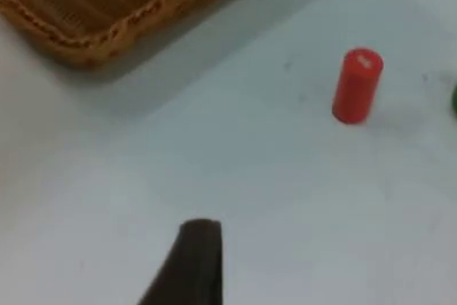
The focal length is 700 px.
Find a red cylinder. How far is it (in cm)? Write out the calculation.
Location: (355, 86)
Opposite edges: (339, 80), (374, 91)
Size in pixels = √((374 - 339)² + (91 - 80)²) = 37 px
Real size ≈ 2.6 cm
Distance from the camera = focal length · real size / size in pixels = 700 · 2.6 / 37 = 49.2 cm
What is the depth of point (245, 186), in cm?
49.9
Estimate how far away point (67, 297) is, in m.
0.439
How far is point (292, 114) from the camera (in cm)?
54.6
